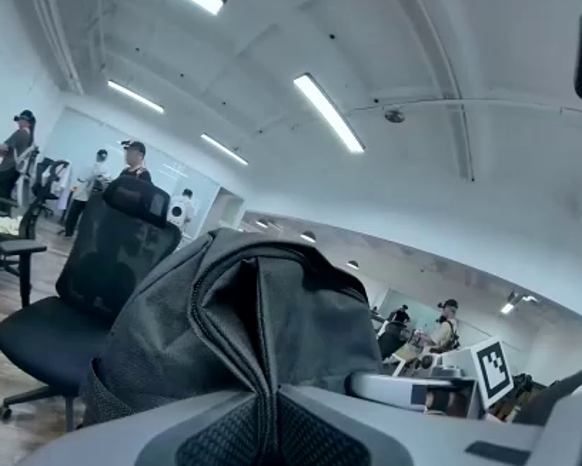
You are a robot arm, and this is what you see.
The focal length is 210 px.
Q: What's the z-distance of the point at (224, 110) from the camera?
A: Estimated at 473.1 cm.
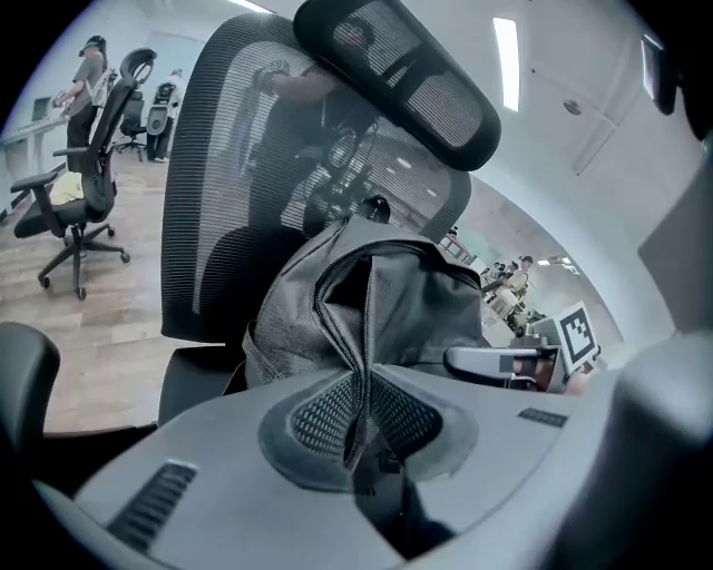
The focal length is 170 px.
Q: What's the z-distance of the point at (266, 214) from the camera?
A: Estimated at 19.8 cm.
